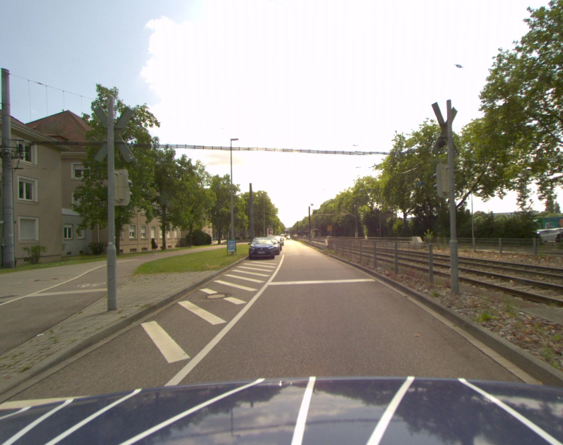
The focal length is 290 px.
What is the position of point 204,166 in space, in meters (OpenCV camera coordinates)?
(-12.73, -9.46, 51.91)

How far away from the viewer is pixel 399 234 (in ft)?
185

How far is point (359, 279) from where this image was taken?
35.2ft

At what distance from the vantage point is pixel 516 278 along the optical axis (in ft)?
34.1

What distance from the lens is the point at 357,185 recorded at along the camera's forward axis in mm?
76267

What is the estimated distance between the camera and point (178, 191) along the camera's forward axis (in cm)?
4049

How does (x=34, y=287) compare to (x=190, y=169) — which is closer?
(x=34, y=287)

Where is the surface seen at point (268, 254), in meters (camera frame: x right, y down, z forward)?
(-0.74, 2.21, 19.79)

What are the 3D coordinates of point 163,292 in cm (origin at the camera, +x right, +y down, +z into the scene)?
(-346, 210, 910)

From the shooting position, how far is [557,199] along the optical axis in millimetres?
23330

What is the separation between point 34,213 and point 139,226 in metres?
19.7

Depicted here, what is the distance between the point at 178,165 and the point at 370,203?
45.3 metres

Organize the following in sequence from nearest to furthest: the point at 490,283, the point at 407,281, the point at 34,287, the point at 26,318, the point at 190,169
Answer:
the point at 26,318 → the point at 407,281 → the point at 490,283 → the point at 34,287 → the point at 190,169

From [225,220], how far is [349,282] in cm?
5773

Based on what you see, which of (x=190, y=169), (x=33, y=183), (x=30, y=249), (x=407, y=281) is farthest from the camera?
(x=190, y=169)

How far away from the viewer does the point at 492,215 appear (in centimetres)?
3101

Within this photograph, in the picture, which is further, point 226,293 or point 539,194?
point 539,194

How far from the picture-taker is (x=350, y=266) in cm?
1468

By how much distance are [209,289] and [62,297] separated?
160 inches

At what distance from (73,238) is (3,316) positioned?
102 feet

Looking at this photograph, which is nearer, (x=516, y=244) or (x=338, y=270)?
(x=338, y=270)

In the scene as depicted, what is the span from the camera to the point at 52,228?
26.7 metres

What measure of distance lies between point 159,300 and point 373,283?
665cm
